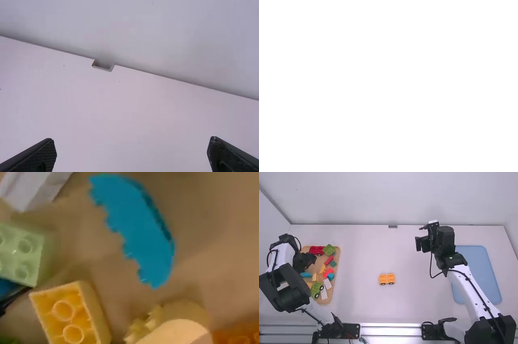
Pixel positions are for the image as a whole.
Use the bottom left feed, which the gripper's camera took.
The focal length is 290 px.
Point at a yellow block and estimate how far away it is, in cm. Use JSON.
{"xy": [72, 321], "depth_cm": 17.8}
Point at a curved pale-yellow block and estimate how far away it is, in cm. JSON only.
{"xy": [166, 334], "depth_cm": 16.3}
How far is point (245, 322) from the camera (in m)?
0.19
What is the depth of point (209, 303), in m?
0.19
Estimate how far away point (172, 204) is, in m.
0.17
